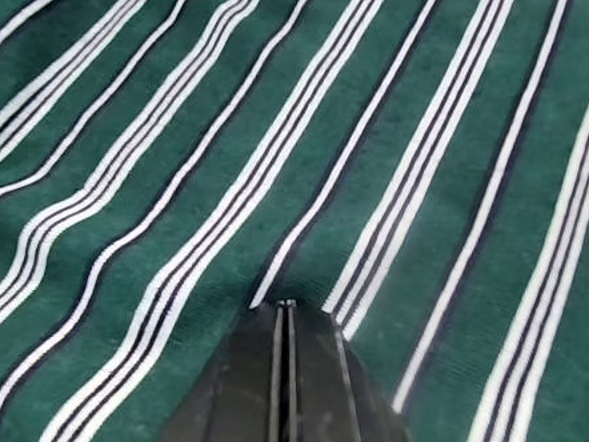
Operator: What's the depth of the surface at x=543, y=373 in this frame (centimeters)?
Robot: Approximately 8.5cm
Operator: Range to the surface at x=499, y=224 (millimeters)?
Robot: Approximately 107mm
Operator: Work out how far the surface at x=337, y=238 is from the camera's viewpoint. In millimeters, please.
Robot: Approximately 110mm
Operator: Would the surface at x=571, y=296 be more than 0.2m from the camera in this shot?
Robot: Nope
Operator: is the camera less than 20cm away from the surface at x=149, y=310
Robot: Yep
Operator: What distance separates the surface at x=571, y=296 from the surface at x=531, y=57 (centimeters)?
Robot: Approximately 7.6cm
